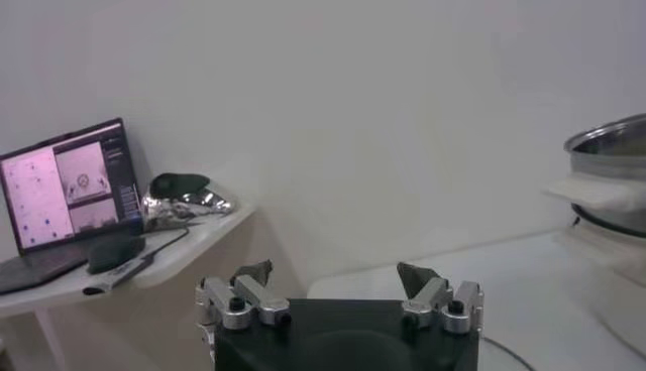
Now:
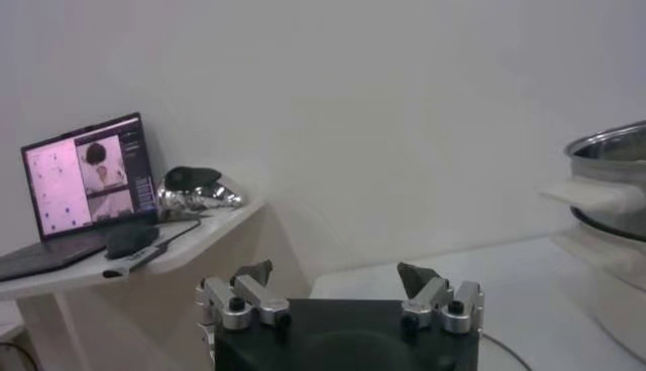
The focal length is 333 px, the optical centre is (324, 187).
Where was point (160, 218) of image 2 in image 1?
[146, 227]
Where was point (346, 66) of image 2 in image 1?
[336, 65]
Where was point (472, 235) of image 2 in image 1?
[468, 234]
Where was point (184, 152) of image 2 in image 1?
[170, 158]
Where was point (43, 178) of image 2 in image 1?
[21, 189]
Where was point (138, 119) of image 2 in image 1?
[121, 125]
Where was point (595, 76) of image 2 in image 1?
[586, 70]
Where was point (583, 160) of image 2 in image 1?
[584, 156]
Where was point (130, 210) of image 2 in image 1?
[115, 219]
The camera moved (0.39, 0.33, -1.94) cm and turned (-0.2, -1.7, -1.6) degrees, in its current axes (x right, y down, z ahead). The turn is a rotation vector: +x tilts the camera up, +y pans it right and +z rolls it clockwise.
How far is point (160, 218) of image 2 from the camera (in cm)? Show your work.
In image 1: (146, 227)
Lens distortion: small
With the camera's turn undone = (146, 227) rotated by (0.2, 1.7, 1.6) degrees = (158, 220)
Parallax in x = 158 − 160 = -2 px, too small to triangulate
Depth ≈ 71.0 cm
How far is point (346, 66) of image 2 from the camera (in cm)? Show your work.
In image 1: (336, 65)
Lens distortion: small
With the camera's turn undone = (336, 65) rotated by (0.2, 1.7, 1.6) degrees = (349, 64)
Parallax in x = 349 − 346 = 3 px, too small to triangulate
Depth ≈ 67.7 cm
